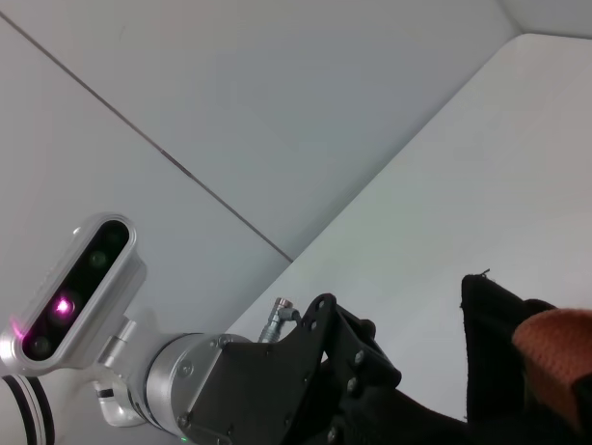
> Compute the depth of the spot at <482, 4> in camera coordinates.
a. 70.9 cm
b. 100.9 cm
a. 70.9 cm
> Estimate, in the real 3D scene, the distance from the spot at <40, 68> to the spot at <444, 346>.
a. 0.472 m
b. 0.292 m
a. 0.472 m
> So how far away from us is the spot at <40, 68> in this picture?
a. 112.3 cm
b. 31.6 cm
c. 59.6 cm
c. 59.6 cm
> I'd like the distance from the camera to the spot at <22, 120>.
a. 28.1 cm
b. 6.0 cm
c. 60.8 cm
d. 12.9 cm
c. 60.8 cm
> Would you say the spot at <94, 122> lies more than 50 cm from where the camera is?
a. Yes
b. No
a. Yes
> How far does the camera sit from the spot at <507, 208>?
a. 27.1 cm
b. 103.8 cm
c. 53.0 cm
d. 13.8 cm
c. 53.0 cm
